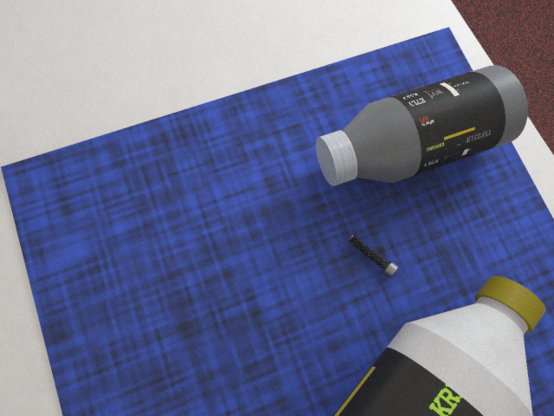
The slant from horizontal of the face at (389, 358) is 80 deg.
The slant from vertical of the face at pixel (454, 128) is 62 deg.
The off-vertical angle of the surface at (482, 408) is 89 deg.
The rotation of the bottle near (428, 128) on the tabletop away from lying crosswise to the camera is 20 deg.
